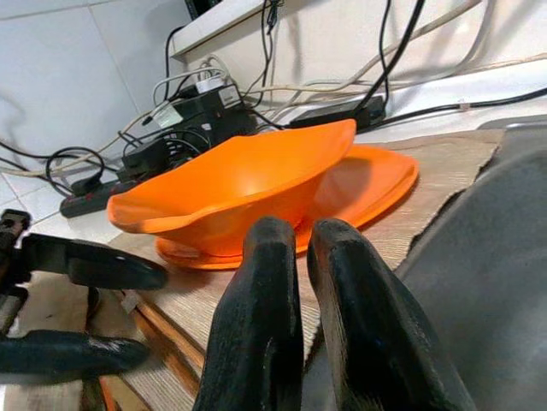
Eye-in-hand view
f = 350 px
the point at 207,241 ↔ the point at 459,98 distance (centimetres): 34.2
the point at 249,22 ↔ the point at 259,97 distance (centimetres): 12.5
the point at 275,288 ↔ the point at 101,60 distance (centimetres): 78.3
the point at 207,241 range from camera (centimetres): 22.5
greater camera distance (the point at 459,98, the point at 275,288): point at 459,98
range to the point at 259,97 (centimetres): 64.0
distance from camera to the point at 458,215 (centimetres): 22.4
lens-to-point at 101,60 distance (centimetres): 69.6
